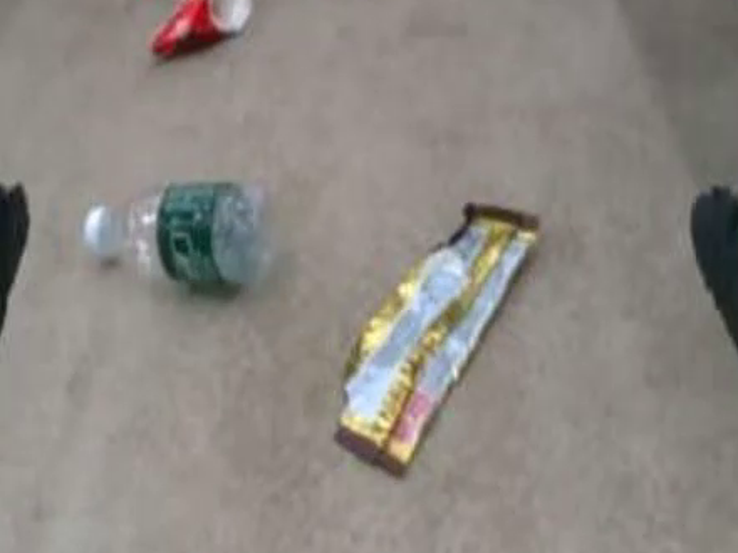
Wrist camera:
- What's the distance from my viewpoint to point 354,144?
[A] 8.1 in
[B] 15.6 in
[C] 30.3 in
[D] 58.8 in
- [C] 30.3 in
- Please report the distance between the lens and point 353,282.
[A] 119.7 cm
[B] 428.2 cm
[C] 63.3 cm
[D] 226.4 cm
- [C] 63.3 cm
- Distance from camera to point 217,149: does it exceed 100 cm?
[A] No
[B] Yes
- [A] No
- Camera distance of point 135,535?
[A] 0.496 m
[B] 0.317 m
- [A] 0.496 m
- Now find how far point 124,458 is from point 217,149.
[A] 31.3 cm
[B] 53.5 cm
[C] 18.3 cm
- [A] 31.3 cm
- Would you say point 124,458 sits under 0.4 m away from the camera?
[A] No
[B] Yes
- [A] No
